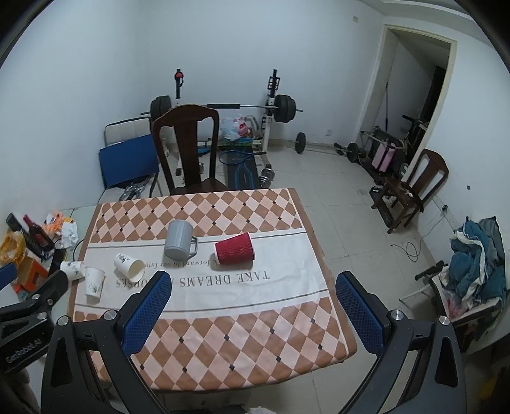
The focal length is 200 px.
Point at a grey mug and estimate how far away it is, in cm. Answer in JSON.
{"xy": [179, 236], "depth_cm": 54.1}
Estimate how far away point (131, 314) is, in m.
0.07
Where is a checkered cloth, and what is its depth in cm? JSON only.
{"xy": [247, 350], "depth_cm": 41.3}
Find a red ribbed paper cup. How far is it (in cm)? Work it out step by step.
Position in the image: (236, 249)
Endpoints: (215, 254), (252, 245)
Span in the image = sqrt((252 - 215)**2 + (254 - 245)**2) = 38 px
Actual span ~ 10.5 cm
Depth = focal length * actual span / span in the image = 200 * 10.5 / 38 = 55.3 cm
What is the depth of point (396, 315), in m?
0.06
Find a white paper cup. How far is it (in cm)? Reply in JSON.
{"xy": [131, 267], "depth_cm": 46.8}
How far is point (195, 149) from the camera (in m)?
1.14
